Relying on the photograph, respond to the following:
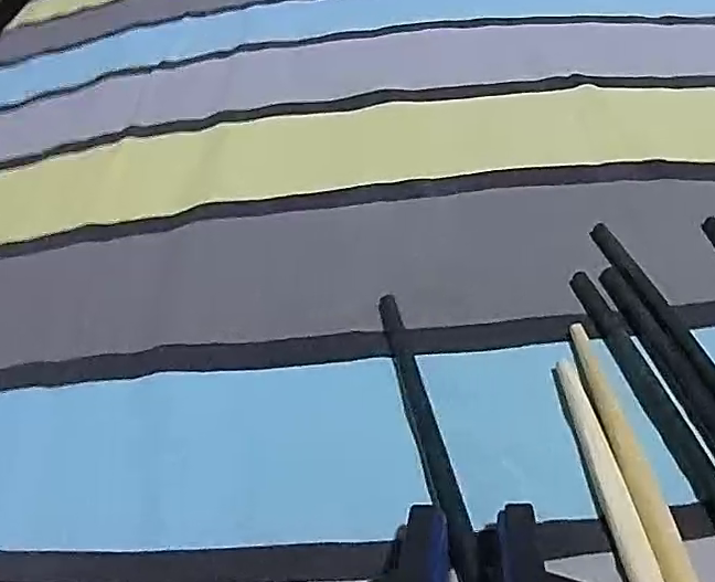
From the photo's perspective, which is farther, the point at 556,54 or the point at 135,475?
the point at 556,54

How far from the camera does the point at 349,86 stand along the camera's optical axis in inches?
9.19

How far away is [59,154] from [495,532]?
0.679 ft

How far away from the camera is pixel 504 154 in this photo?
0.641ft

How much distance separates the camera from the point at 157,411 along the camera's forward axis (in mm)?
154

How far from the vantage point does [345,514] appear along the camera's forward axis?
5.11 inches

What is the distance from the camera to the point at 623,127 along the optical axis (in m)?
0.198

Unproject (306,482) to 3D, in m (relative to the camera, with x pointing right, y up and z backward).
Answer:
(-0.011, -0.039, -0.136)

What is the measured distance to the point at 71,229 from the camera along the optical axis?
20.4cm

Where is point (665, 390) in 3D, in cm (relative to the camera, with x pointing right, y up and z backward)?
(6.7, -2.1, -13.7)

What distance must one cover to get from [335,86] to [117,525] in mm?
163

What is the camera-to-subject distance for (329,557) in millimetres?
124

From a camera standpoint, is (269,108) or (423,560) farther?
(269,108)

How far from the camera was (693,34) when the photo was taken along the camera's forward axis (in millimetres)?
237

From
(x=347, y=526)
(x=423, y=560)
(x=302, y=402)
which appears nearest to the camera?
(x=423, y=560)

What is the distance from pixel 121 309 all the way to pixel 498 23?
17.9 cm

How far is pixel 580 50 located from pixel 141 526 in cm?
21.4

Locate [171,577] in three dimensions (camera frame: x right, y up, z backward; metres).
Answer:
(-0.040, -0.056, -0.126)

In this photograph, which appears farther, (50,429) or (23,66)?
(23,66)

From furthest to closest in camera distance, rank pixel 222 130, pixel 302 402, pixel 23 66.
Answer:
pixel 23 66 → pixel 222 130 → pixel 302 402

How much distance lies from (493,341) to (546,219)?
0.043 m

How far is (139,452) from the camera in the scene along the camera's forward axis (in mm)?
147

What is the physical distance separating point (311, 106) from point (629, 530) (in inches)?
6.72
